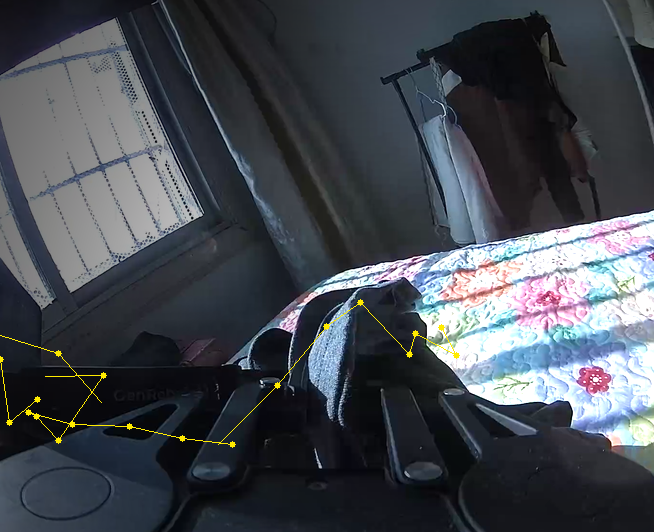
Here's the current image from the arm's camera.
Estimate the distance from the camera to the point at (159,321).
1.05 m.
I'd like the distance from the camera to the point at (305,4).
1.25 m.
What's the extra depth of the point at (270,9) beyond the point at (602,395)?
1.03 m.
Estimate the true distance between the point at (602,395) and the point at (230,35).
1.54 m.
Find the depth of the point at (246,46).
1.20 m.
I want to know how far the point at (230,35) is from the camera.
1.17 m.
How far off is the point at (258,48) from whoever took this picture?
1.24 m.
